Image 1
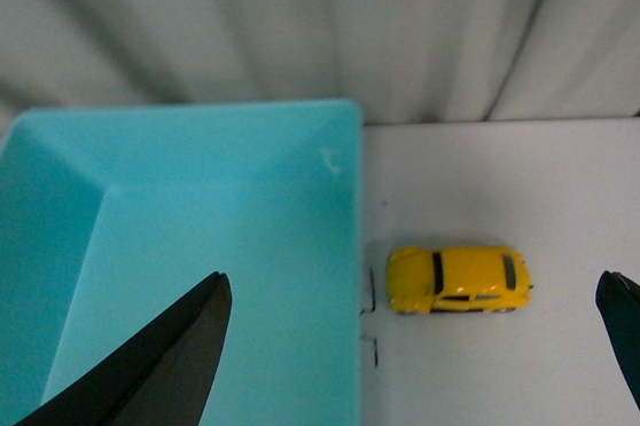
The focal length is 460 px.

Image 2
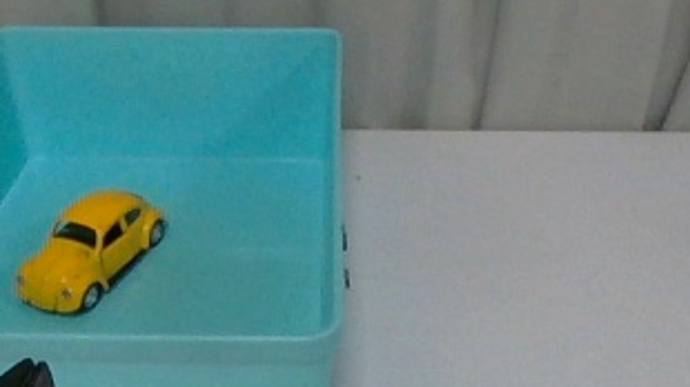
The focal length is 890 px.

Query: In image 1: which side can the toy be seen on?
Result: Right.
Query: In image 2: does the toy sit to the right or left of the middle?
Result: Left.
